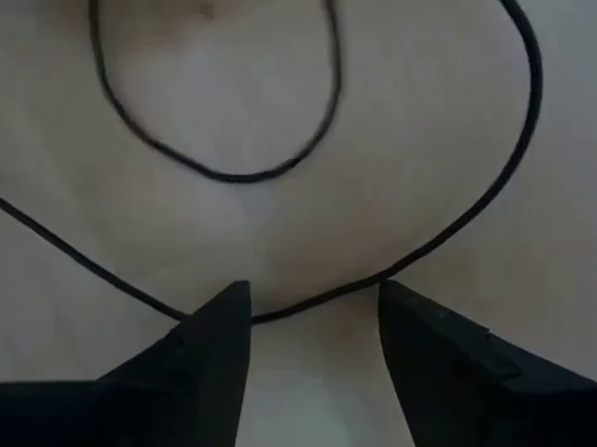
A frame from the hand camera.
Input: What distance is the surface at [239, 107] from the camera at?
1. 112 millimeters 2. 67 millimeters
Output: 1
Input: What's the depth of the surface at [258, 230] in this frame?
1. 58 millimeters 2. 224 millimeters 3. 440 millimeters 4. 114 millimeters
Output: 4
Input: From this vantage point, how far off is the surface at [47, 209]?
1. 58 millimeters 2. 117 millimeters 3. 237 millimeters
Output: 2
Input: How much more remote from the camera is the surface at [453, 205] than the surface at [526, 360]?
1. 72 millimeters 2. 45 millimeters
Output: 2
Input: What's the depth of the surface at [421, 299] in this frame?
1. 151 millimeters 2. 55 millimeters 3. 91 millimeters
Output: 3
